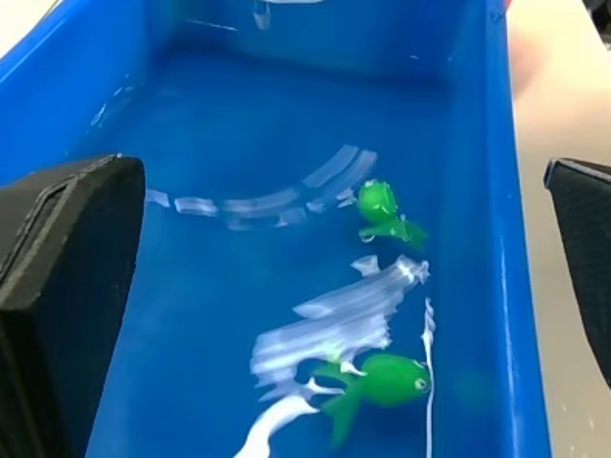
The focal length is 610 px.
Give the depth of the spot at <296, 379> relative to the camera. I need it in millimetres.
That's 214 mm.
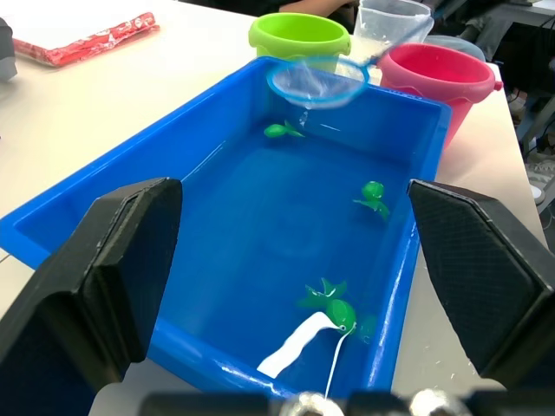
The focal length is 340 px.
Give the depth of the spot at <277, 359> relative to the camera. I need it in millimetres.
That's 188 mm.
